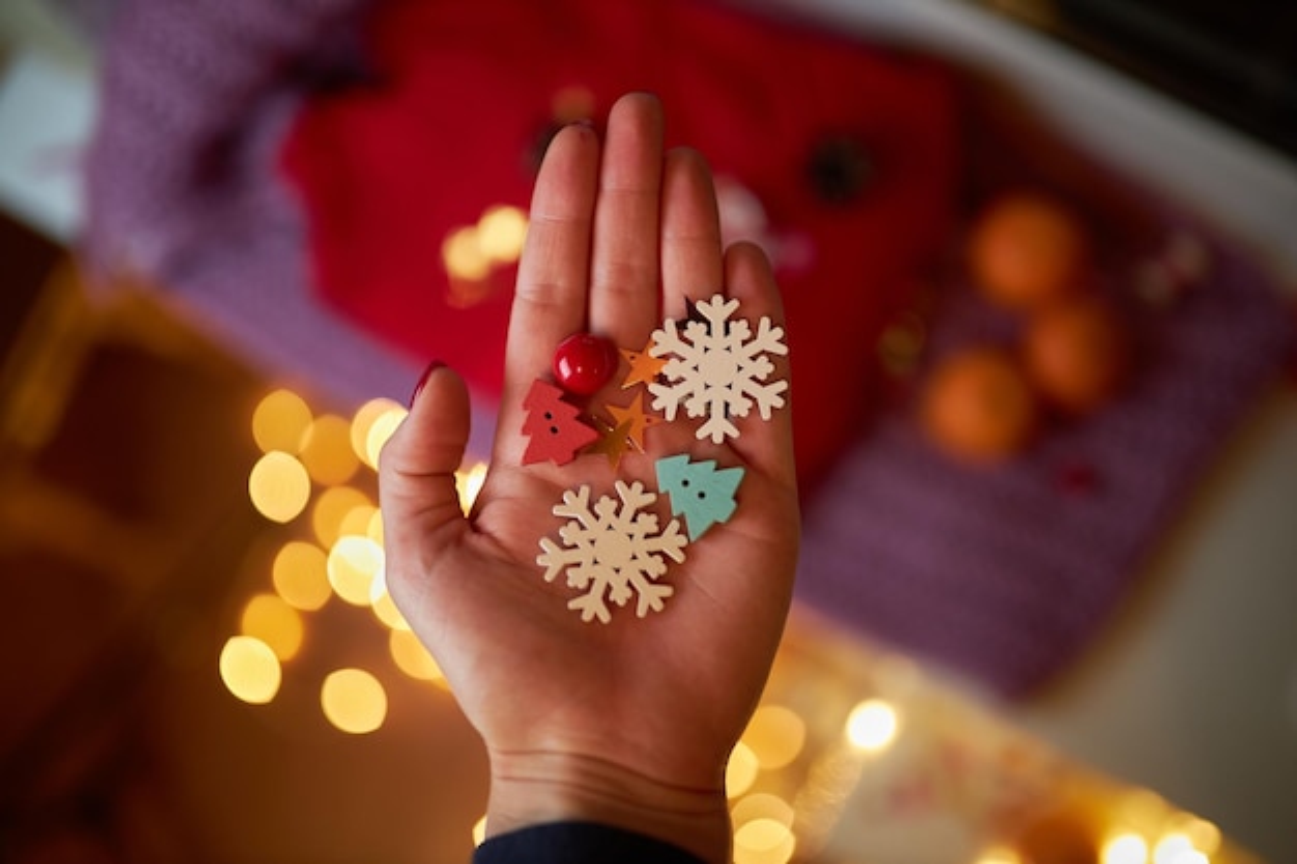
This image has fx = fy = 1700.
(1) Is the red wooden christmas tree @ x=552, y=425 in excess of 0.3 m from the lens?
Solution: Yep.
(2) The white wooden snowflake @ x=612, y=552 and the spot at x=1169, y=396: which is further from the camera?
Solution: The spot at x=1169, y=396.
